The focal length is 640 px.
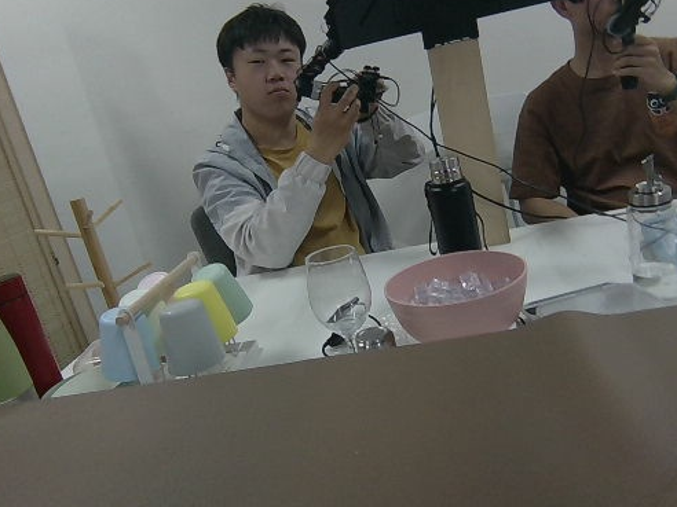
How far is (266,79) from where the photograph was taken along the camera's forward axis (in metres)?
1.41

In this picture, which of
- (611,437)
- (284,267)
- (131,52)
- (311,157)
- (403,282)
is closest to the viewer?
(611,437)

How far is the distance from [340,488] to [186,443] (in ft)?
0.62

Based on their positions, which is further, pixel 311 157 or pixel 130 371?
pixel 311 157

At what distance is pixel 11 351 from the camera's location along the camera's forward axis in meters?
0.86

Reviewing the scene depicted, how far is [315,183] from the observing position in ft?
4.36

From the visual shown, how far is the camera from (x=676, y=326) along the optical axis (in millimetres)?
590

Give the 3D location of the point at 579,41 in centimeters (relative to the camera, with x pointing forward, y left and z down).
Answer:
(147.8, -56.3, -49.4)

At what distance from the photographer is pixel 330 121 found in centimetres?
128.0

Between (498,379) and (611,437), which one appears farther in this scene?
(498,379)

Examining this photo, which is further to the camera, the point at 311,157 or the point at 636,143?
the point at 636,143

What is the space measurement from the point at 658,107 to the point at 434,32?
0.64 m

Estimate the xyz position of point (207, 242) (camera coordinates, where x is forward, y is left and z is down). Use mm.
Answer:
(1733, 353, -30)

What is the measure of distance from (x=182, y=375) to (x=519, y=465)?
483 millimetres

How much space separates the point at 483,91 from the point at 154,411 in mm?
815

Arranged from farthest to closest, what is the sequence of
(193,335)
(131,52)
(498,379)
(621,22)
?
(131,52) > (621,22) > (193,335) > (498,379)

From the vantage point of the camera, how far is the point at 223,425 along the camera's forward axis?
2.033 feet

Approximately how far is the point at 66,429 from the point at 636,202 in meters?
0.73

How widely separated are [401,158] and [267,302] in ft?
1.65

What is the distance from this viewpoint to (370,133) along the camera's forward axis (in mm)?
1477

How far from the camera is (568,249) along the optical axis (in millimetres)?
1141

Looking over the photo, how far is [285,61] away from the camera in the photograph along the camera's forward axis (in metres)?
1.42

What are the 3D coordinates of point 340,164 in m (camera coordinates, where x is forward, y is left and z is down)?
(1.535, -0.005, -0.214)
